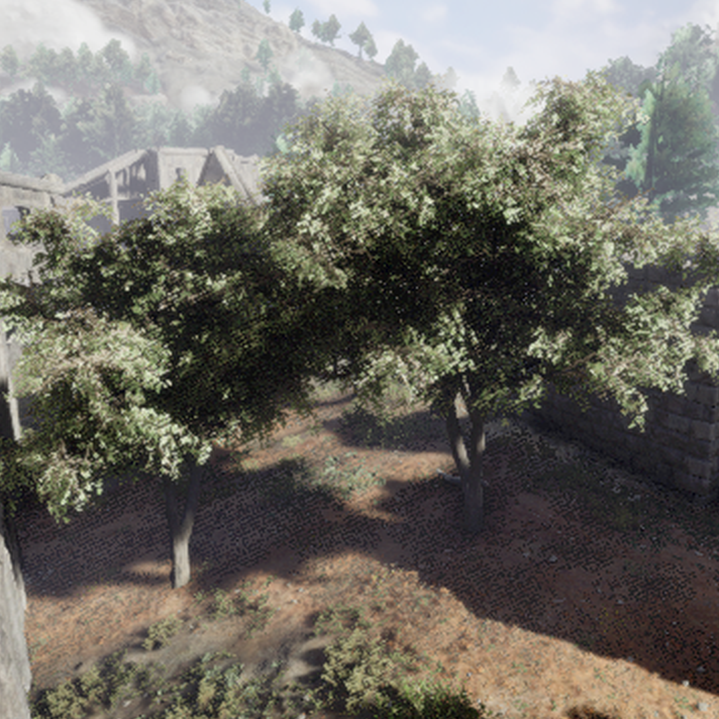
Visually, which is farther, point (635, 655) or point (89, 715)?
point (89, 715)

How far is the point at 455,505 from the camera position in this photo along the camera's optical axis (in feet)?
45.8

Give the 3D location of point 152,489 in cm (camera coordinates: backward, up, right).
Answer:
(-1825, -357, -564)

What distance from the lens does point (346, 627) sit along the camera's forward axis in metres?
10.8

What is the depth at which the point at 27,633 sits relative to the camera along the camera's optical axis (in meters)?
13.1

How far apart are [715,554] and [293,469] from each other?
998cm

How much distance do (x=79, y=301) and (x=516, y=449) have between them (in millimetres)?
10421

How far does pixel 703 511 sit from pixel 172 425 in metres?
10.8

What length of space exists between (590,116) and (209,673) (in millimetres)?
10315

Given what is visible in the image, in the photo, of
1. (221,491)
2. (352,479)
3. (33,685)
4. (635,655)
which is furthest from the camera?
(221,491)

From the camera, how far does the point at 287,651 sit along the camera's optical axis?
10.7 meters

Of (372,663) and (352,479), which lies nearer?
(372,663)

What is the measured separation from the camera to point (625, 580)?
1116 centimetres

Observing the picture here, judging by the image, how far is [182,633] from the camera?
11905 millimetres

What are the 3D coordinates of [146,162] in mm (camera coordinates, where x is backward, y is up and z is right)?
(-39312, 11828, -12635)

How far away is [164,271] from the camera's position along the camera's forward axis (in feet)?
35.7

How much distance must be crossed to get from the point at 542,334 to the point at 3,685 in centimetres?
838

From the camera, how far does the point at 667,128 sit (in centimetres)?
2827

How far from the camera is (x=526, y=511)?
43.8 feet

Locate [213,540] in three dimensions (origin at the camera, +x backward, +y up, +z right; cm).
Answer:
(-1471, -402, -321)

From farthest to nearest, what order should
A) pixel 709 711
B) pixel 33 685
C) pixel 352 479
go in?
pixel 352 479
pixel 33 685
pixel 709 711

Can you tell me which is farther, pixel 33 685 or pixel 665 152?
pixel 665 152

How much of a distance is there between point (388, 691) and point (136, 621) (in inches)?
222
